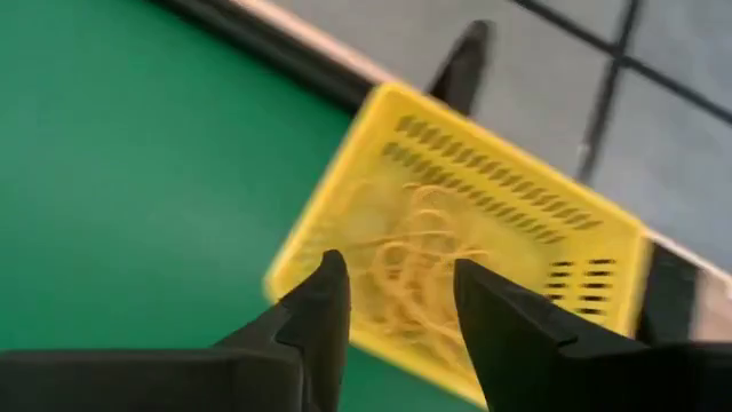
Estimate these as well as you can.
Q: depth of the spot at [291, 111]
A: The spot at [291, 111] sits about 223 millimetres away.
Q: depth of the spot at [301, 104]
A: The spot at [301, 104] sits about 225 millimetres away.
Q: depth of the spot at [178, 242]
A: The spot at [178, 242] sits about 189 millimetres away.
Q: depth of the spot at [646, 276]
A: The spot at [646, 276] sits about 218 millimetres away.
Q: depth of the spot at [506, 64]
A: The spot at [506, 64] sits about 1369 millimetres away.
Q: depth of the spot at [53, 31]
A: The spot at [53, 31] sits about 208 millimetres away.
